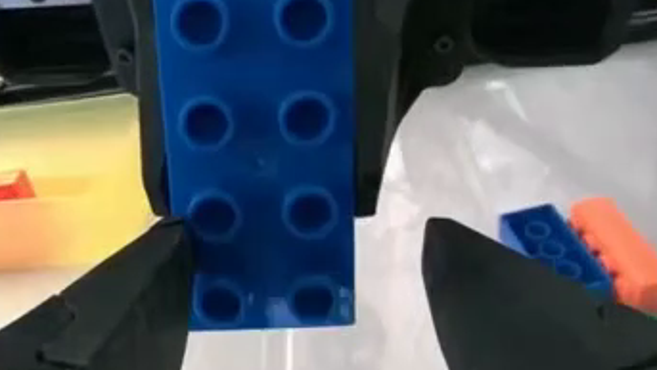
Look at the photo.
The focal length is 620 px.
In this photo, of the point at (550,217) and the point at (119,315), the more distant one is the point at (550,217).
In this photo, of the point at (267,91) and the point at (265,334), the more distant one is the point at (265,334).
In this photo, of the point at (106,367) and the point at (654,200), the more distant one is the point at (654,200).
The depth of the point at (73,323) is 2.6 in.
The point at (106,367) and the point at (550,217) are 13.3 in apart.
